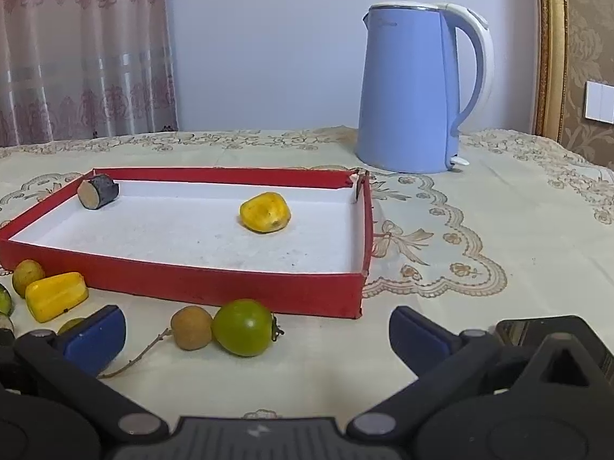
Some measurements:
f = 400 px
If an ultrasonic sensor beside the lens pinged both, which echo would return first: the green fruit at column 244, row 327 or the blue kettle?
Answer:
the green fruit
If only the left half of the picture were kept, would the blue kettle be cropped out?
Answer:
yes
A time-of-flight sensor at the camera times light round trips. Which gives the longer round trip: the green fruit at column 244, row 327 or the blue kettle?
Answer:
the blue kettle
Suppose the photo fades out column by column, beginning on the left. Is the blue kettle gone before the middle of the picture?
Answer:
no
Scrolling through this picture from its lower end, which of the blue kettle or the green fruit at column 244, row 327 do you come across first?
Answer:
the green fruit
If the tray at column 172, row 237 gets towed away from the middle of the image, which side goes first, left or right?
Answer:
left
